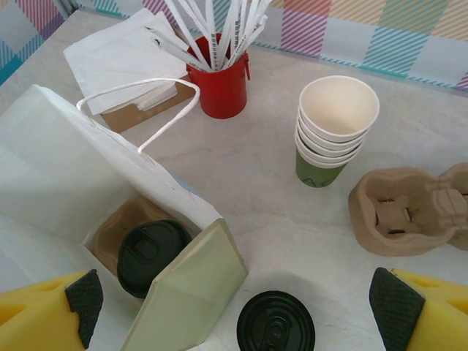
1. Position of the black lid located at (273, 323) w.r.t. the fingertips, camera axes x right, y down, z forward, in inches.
(2.0, 5.7, 10.0)
